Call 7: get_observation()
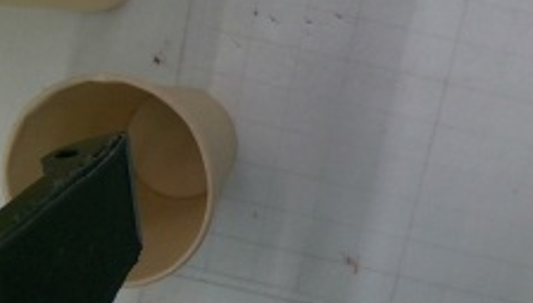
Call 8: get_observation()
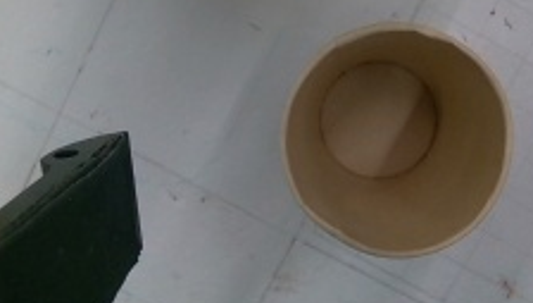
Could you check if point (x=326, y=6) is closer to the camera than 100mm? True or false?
False
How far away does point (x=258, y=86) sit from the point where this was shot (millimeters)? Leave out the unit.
241
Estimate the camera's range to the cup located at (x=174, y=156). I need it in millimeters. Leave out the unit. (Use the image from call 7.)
259
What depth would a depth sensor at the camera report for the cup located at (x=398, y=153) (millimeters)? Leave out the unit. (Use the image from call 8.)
235
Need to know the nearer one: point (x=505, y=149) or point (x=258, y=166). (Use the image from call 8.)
point (x=505, y=149)
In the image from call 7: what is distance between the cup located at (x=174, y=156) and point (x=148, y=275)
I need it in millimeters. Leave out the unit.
85
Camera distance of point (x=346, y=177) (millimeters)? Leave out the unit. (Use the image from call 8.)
230
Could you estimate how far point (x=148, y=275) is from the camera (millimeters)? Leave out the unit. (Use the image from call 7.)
183
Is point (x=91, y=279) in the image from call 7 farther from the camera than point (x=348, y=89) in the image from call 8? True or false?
False
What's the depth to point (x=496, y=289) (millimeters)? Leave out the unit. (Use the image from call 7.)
250
